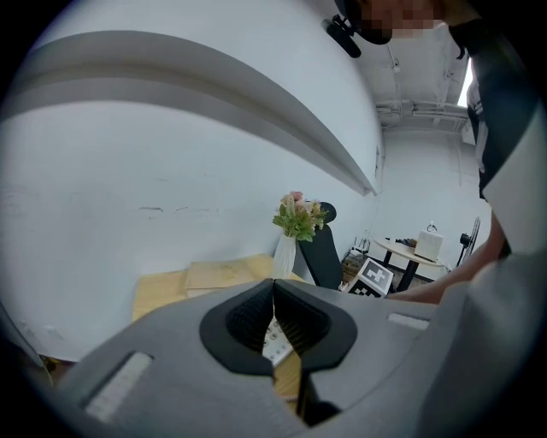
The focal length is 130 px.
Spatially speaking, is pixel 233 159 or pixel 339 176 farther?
pixel 339 176

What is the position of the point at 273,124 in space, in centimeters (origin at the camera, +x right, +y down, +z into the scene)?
(-0.5, -46.2, 55.9)

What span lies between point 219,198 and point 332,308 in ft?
1.696

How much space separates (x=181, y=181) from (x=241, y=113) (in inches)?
14.55

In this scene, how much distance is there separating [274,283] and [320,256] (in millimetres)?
790

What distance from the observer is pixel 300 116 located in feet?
1.771

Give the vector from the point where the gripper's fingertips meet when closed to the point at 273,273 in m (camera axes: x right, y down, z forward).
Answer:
(-0.012, 0.155, 0.347)

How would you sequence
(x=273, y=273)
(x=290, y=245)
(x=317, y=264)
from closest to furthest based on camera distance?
(x=290, y=245) < (x=273, y=273) < (x=317, y=264)

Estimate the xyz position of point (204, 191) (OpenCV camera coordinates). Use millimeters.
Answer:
(-262, -99, 449)

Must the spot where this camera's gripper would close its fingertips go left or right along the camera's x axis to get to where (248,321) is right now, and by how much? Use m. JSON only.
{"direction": "left", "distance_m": 0.025}

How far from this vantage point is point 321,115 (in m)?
0.539

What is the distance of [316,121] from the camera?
21.88 inches

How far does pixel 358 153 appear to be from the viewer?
1.006 m

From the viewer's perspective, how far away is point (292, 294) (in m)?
0.082

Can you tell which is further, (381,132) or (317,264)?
(381,132)

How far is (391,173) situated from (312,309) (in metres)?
3.551

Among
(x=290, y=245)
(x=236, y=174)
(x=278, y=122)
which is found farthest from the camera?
(x=278, y=122)

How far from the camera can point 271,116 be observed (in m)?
0.539

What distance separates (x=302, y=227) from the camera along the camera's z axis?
1.302 feet

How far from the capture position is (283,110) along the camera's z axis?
0.515 m

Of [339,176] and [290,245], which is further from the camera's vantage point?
[339,176]

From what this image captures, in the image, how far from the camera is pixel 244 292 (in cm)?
8.3

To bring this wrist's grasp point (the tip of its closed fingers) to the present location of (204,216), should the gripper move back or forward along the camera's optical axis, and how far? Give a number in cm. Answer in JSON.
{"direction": "forward", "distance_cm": 36.1}

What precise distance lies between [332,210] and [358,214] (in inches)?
56.89

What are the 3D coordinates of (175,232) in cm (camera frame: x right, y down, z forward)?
(-36.3, 5.5, 40.7)

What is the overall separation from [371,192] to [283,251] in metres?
2.828

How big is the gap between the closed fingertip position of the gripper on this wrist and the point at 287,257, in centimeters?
32.4
